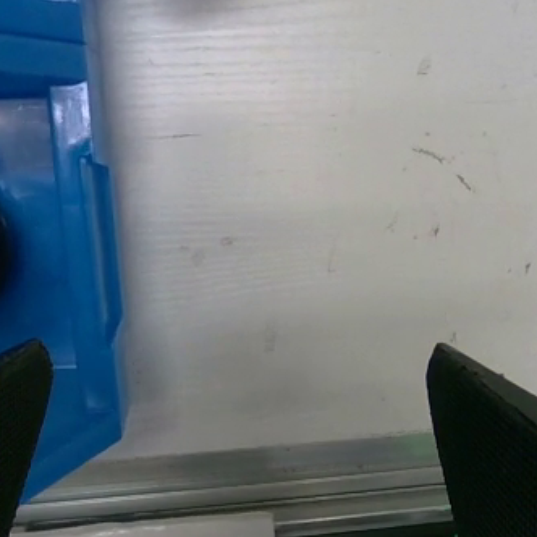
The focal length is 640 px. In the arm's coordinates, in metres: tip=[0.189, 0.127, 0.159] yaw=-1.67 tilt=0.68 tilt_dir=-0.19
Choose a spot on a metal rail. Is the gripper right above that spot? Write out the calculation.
Metal rail: at (393, 456)
Spot straight below the gripper: (229, 253)
Gap right in the picture ≈ 0.085 m
Gap up in the picture ≈ -0.109 m
Picture right, in the arm's axes = (cos(yaw), sin(yaw)) = (cos(-1.67), sin(-1.67)) = (-0.099, -0.995)
Picture up, in the arm's axes = (-sin(yaw), cos(yaw)) = (0.995, -0.099)
Move = gap right · picture right + gap up · picture up = 0.085 · (-0.099, -0.995) + (-0.109) · (0.995, -0.099) = (-0.117, -0.074) m
Goal = tip + move = (0.189, 0.127) + (-0.117, -0.074) = (0.072, 0.053) m
Distance to move = √((-0.117)² + (-0.074)²) = 0.138 m
Lined up (within 0.02 m)? 0.138 ≥ 0.02, so no
